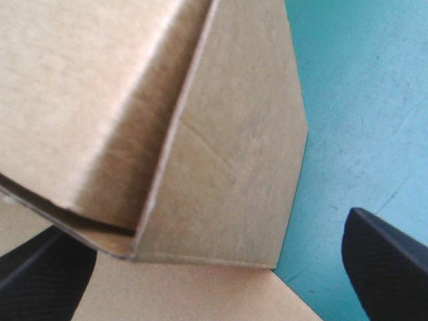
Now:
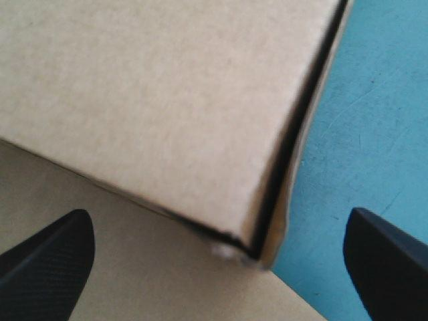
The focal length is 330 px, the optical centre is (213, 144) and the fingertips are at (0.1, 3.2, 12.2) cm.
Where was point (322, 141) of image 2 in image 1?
[322, 125]
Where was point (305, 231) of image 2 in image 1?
[301, 222]
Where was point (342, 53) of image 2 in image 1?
[343, 29]
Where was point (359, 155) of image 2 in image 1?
[362, 138]
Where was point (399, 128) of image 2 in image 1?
[408, 106]
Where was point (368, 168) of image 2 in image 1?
[372, 152]
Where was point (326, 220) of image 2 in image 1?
[324, 210]
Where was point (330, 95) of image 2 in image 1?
[331, 75]
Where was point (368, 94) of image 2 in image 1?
[373, 71]
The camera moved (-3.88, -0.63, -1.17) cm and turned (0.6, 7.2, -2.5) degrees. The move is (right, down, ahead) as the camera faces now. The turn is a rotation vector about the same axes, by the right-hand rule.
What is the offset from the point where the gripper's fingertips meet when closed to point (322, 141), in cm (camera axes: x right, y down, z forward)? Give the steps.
Same point in image 1: (322, 125)
Lens distortion: small
Without the rotation = (322, 125) rotated by (-0.6, -7.2, 2.5) degrees = (278, 133)
Parallax in x = 278 - 322 = -44 px
Pixels from centre = 278 - 213 = 65 px
Depth = (focal length × move right - pixels from centre × move ahead) / parallax = (330 × (-3.88) - 65 × (-1.17)) / (-44) = (-1280.4 - (-76.05)) / (-44) = -1204.35 / (-44) = 27.4 cm
Right of the camera = (x - centre x) × depth / focal length = (322 - 213) × 27.4 / 330 = 9.1 cm
Down from the camera = (y - centre y) × depth / focal length = (141 - 144) × 27.4 / 330 = -0.2 cm
From the fingertips = (right, down, depth) - fingertips = (9.1, -0.2, 27.4) - (0.1, 3.2, 12.2) = (9.0, -3.4, 15.2) cm
Between the fingers? no
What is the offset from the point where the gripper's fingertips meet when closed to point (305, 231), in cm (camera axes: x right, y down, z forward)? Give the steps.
Same point in image 1: (301, 222)
Lens distortion: small
Without the rotation = (301, 222) rotated by (-0.6, -7.2, 2.5) degrees = (255, 227)
Parallax in x = 255 - 305 = -50 px
Pixels from centre = 255 - 213 = 42 px
Depth = (focal length × move right - pixels from centre × move ahead) / parallax = (330 × (-3.88) - 42 × (-1.17)) / (-50) = (-1280.4 - (-49.14)) / (-50) = -1231.26 / (-50) = 24.6 cm
Right of the camera = (x - centre x) × depth / focal length = (305 - 213) × 24.6 / 330 = 6.9 cm
Down from the camera = (y - centre y) × depth / focal length = (231 - 144) × 24.6 / 330 = 6.5 cm
From the fingertips = (right, down, depth) - fingertips = (6.9, 6.5, 24.6) - (0.1, 3.2, 12.2) = (6.8, 3.3, 12.4) cm
Between the fingers? no
